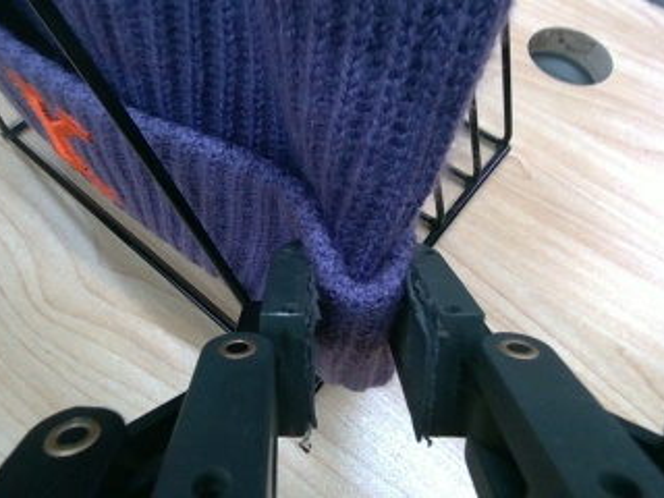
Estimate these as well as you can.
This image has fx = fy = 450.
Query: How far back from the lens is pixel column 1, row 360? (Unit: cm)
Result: 16.4
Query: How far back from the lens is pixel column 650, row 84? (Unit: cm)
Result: 26.2
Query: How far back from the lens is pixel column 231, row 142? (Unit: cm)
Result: 11.0
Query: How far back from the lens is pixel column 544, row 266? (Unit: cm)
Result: 20.1
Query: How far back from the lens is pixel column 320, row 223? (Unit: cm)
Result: 8.2
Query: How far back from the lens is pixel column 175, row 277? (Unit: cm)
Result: 18.4
